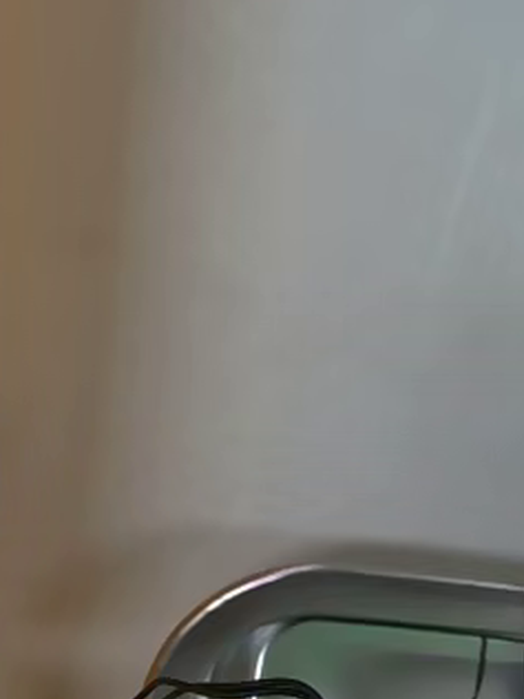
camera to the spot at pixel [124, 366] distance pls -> 20.9 centimetres
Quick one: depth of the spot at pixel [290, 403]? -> 21.1 centimetres
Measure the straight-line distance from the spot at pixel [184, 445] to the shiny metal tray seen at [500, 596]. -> 8.2 centimetres
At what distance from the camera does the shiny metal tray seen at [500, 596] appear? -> 18.8 centimetres
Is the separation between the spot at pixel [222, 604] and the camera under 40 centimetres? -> yes
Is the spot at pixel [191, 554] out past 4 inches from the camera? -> yes
